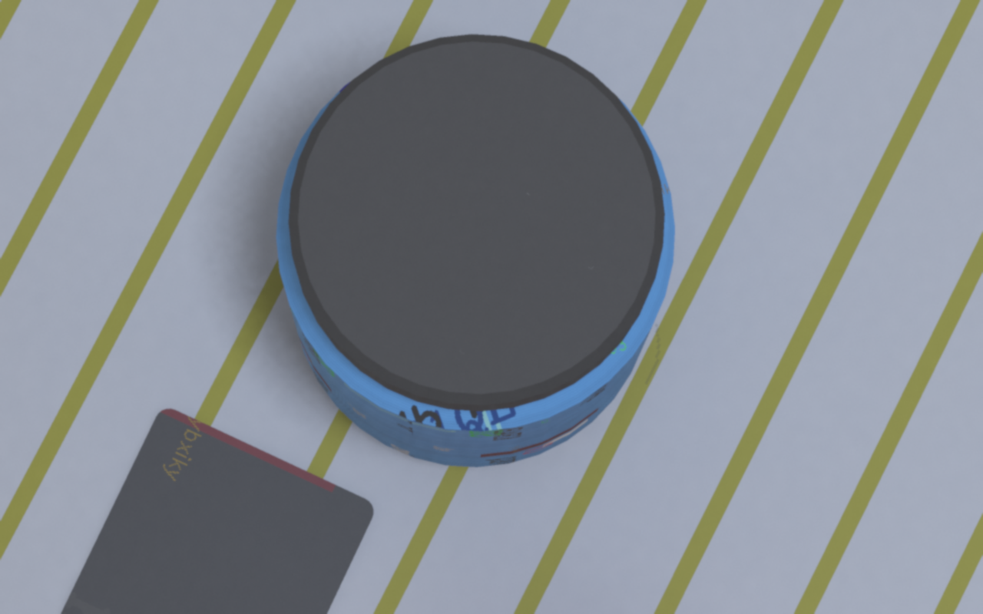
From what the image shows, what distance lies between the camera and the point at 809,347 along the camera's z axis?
0.794 metres

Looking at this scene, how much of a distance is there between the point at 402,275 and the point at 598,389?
0.049 meters

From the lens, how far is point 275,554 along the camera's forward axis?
78.5 centimetres

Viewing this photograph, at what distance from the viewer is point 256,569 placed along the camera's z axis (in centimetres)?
78.4

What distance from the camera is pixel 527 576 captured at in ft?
2.579

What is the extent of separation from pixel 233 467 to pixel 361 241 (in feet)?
0.368

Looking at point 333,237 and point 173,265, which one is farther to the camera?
point 173,265

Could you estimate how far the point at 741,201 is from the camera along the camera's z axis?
799 mm

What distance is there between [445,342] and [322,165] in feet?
0.142

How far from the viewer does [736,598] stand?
30.95 inches

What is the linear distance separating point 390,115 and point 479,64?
0.021m

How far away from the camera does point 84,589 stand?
783 mm

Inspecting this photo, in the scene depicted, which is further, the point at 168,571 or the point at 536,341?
the point at 168,571

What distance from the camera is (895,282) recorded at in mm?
797

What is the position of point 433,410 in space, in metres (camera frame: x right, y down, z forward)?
(-0.012, 0.021, 0.705)

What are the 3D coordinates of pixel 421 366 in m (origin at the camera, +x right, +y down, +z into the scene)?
(-0.014, 0.012, 0.689)

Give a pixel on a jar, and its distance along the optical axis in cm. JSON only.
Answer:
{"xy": [474, 248], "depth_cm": 69.2}

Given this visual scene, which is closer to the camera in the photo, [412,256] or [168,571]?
[412,256]
